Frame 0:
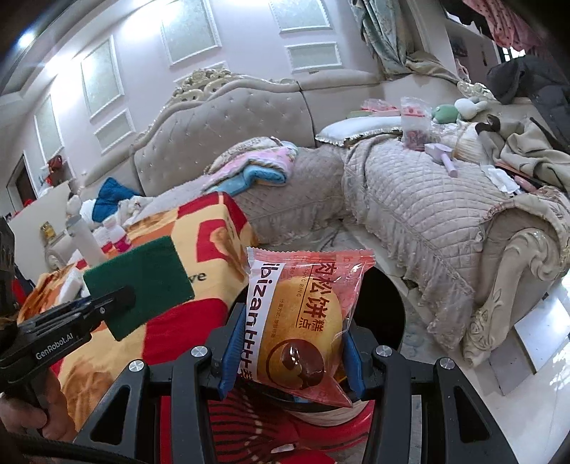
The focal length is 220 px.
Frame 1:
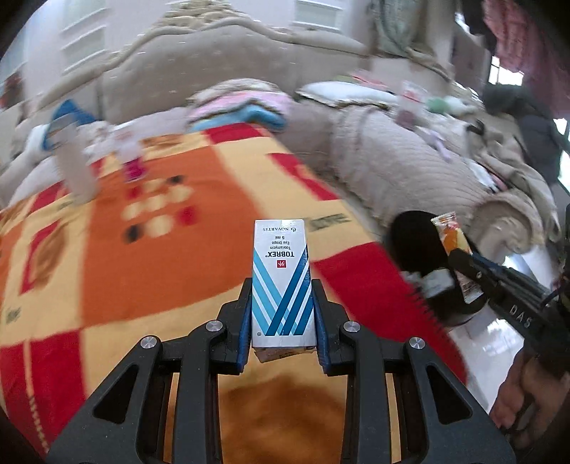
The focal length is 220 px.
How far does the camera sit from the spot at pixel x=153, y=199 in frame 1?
about 28.4 centimetres
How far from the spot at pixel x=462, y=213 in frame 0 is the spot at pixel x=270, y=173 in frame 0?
about 81.0 centimetres
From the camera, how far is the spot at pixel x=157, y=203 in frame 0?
about 121.9 centimetres
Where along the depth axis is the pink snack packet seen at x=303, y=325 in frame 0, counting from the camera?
about 9.5 centimetres
